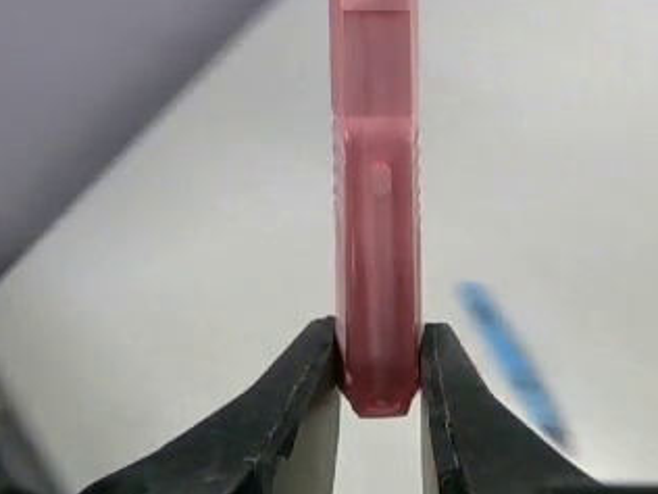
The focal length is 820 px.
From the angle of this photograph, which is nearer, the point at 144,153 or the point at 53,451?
the point at 53,451

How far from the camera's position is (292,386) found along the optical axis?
0.111 m

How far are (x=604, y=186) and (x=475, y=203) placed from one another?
0.086m

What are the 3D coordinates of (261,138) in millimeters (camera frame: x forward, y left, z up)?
(701, 56, 92)

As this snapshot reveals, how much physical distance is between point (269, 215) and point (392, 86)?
52.1cm

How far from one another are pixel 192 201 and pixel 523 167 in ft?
0.954

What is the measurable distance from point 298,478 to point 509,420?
0.092 ft

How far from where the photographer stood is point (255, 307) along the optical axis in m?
0.587

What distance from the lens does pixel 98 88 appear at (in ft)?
2.617

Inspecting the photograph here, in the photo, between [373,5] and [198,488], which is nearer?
[198,488]

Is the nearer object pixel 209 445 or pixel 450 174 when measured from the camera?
pixel 209 445

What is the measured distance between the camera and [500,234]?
0.515 metres

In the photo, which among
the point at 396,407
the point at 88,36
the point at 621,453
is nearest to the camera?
the point at 396,407

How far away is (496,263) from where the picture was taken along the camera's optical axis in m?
0.502

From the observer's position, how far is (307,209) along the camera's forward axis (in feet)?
2.035

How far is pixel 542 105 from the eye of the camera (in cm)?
56.1

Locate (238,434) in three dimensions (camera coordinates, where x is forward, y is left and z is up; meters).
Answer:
(0.095, 0.010, -0.021)

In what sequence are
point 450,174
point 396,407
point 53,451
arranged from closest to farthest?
point 396,407, point 450,174, point 53,451

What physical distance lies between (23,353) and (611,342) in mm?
478

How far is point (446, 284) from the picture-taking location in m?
0.514

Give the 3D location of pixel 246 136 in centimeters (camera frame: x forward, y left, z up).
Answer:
(71.2, 6.9, 9.5)

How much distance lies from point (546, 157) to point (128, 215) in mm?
376

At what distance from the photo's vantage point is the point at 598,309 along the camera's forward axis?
0.449 metres
